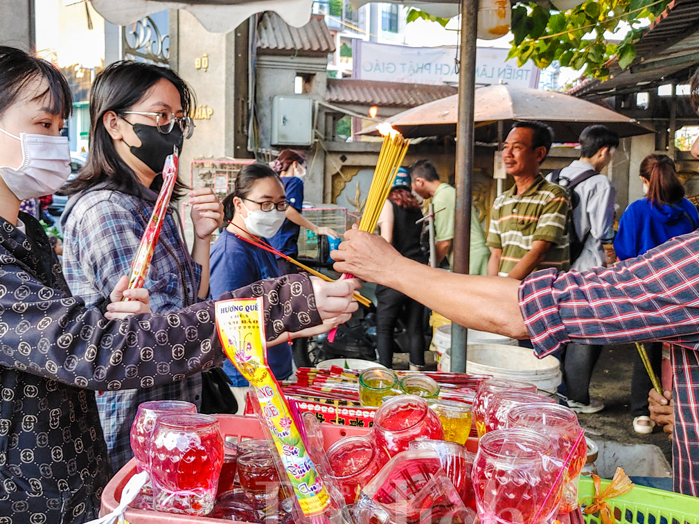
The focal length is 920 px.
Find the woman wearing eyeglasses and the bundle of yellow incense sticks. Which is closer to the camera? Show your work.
Woman wearing eyeglasses: pixel (127, 210), depth ≈ 161.9 cm
Bundle of yellow incense sticks: pixel (381, 181), depth ≈ 139.1 cm
Compare the depths: 139.1 < 161.9
Closer to the camera: bundle of yellow incense sticks
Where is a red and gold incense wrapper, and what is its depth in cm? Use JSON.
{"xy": [153, 223], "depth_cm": 140.5}
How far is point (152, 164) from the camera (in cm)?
171.8
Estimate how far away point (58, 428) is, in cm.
126.2
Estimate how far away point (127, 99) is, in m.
1.673
